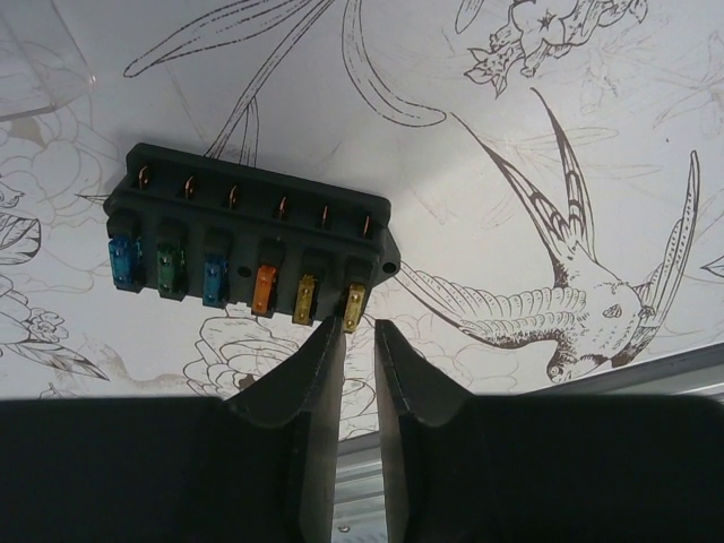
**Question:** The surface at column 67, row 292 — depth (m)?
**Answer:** The surface at column 67, row 292 is at a depth of 0.204 meters.

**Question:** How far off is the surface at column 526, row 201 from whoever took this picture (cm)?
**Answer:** Seen from the camera, the surface at column 526, row 201 lies at a depth of 16.5 centimeters.

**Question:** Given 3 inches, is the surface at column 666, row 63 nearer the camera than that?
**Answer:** No

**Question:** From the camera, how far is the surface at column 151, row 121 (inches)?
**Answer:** In camera coordinates, the surface at column 151, row 121 has a depth of 5.9 inches.

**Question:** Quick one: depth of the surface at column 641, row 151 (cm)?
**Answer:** The depth of the surface at column 641, row 151 is 15.0 centimeters.

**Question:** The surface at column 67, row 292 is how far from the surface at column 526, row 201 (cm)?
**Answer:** In the real scene, the surface at column 526, row 201 and the surface at column 67, row 292 are separated by 20.5 centimeters, point to point.

